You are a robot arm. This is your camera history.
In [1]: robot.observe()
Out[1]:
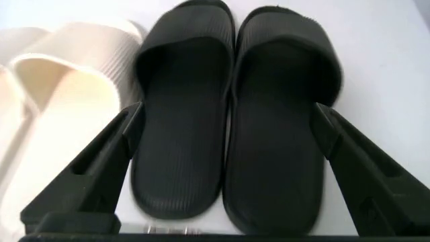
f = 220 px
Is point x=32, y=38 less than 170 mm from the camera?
no
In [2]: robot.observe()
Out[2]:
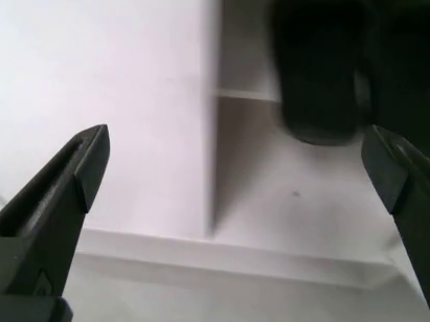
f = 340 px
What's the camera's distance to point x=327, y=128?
300 mm
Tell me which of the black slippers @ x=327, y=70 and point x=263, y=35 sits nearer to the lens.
the black slippers @ x=327, y=70
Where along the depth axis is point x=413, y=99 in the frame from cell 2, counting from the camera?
307 mm
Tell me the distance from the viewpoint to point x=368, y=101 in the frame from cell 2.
309 mm
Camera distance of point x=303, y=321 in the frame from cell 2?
547 mm
